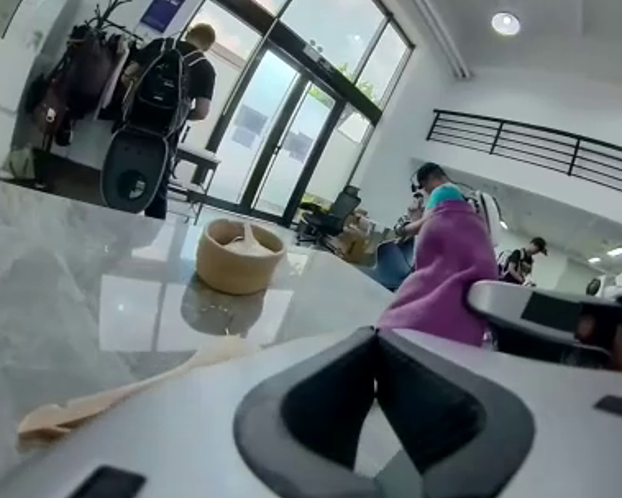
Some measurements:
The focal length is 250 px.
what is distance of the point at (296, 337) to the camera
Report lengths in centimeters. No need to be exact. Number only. 45
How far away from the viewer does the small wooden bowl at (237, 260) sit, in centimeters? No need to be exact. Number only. 45
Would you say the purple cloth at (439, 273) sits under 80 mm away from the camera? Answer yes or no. no
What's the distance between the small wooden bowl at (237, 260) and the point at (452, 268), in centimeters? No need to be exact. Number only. 37
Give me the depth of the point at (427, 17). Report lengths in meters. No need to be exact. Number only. 3.04
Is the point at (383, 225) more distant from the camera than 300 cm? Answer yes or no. yes
